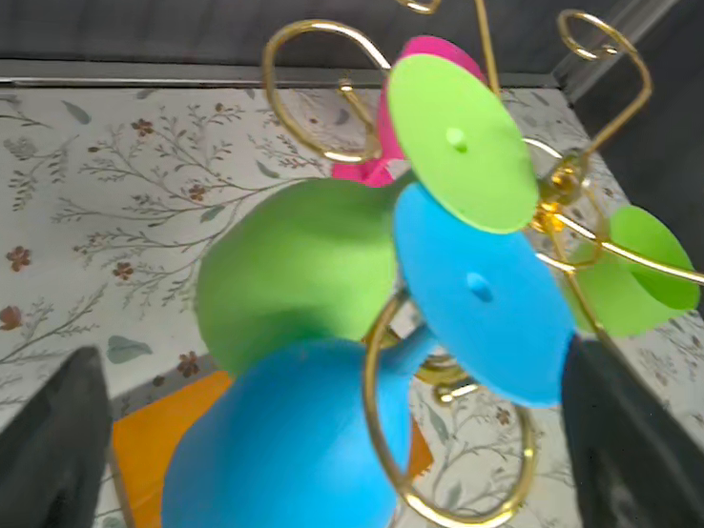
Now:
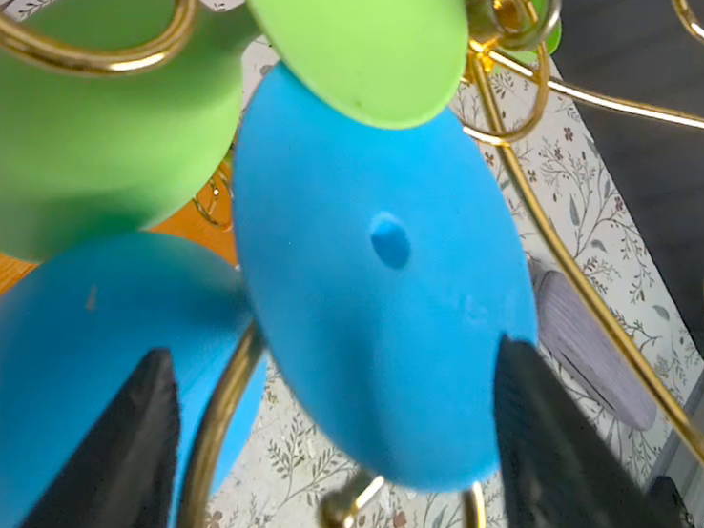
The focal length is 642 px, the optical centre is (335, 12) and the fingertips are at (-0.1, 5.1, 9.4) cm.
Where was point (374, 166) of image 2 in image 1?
[476, 251]
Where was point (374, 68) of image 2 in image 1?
[476, 199]
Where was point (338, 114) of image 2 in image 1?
[454, 218]
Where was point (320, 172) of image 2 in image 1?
[443, 251]
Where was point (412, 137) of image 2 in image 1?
[500, 239]
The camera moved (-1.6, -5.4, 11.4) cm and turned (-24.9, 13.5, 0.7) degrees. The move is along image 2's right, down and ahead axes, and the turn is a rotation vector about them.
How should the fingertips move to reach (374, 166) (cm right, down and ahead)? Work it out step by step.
Same point in image 1: (476, 251)
Lens distortion: small, but non-square pixels can throw off triangulation
Estimated depth ≈ 12.4 cm
Right of the camera ≈ 0.7 cm
Down from the camera ≈ 2.8 cm
From the fingertips = (right, down, depth) - fingertips = (0.7, 2.8, 12.4) - (-0.1, 5.1, 9.4) = (0.8, -2.3, 3.0) cm
Is that point where the fingertips would close? no
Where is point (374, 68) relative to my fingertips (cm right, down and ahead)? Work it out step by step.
Same point in image 1: (476, 199)
Lens distortion: small, but non-square pixels can throw off triangulation
Estimated depth ≈ 13.2 cm
Right of the camera = (x - centre x) × depth / focal length = (374 - 335) × 13.2 / 642 = 0.8 cm
Down from the camera = (y - centre y) × depth / focal length = (68 - 12) × 13.2 / 642 = 1.2 cm
From the fingertips = (right, down, depth) - fingertips = (0.8, 1.2, 13.2) - (-0.1, 5.1, 9.4) = (0.9, -3.9, 3.8) cm
Is that point where the fingertips would close? no
